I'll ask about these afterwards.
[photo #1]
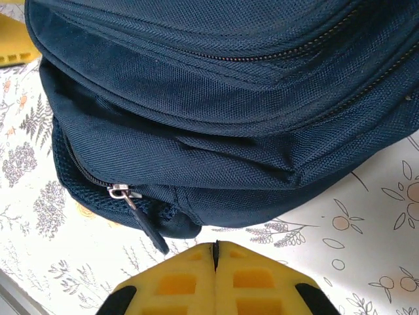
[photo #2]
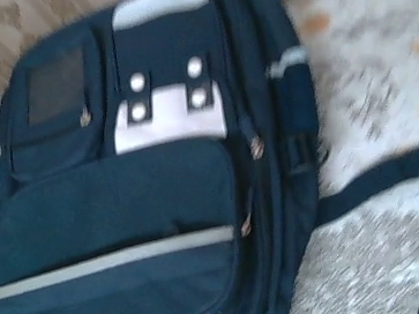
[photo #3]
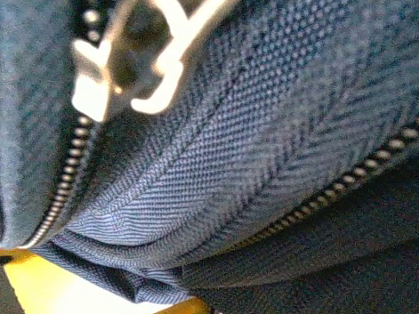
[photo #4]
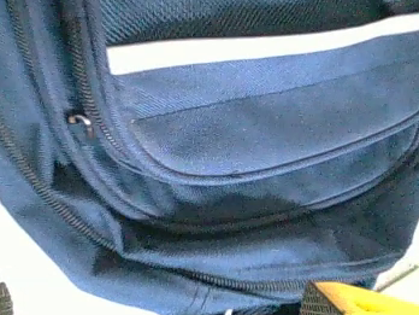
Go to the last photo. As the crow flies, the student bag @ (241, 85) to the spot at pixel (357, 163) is one hundred four millimetres.
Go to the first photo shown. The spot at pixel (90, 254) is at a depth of two hundred twenty-eight millimetres.
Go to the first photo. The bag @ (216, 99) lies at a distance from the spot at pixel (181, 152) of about twenty-six millimetres.
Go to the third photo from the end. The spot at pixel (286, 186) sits three hundred sixty-six millimetres from the camera.
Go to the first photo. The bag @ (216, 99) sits one hundred four millimetres from the camera.
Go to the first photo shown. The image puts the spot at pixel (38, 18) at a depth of one hundred seventy millimetres.
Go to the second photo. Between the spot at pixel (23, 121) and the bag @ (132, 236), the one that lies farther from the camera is the spot at pixel (23, 121).
